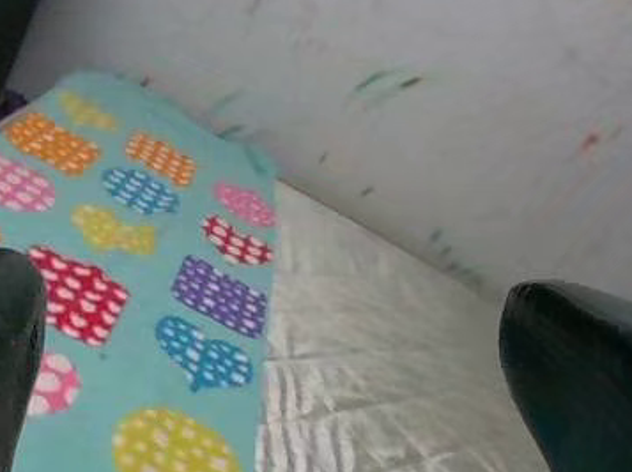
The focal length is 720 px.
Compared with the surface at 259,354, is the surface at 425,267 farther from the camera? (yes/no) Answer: Yes.
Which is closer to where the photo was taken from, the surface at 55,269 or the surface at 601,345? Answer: The surface at 601,345.
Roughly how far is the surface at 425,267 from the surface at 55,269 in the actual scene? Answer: 88.3 centimeters.
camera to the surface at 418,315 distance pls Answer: 124.0 centimeters.
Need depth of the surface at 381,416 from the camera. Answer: 88.6 centimeters.
